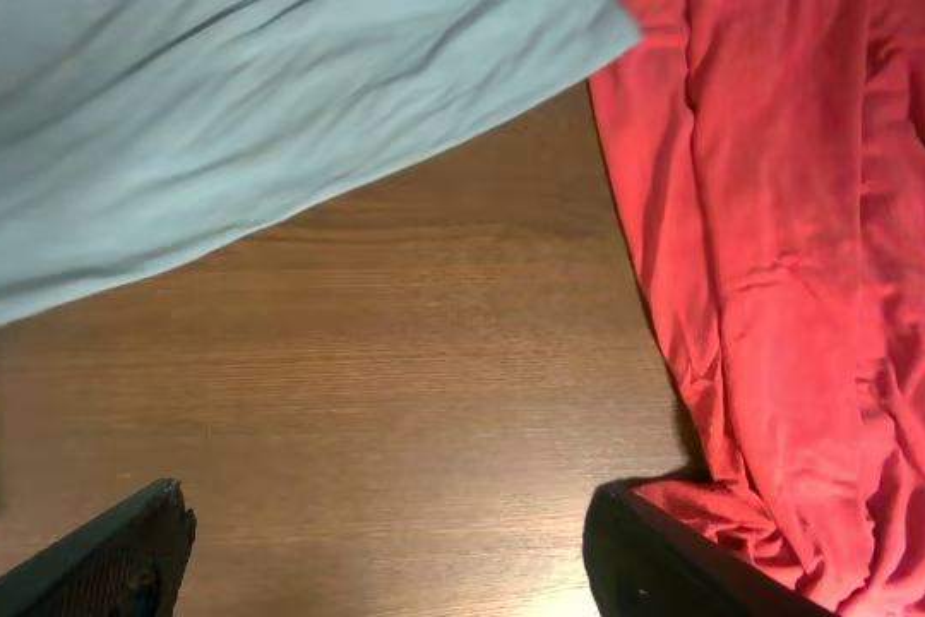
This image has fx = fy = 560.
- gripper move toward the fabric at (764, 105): Right 24.8 cm, then up 4.2 cm, then forward 31.6 cm.
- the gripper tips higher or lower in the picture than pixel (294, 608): Higher.
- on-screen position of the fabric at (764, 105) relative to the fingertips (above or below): Above.
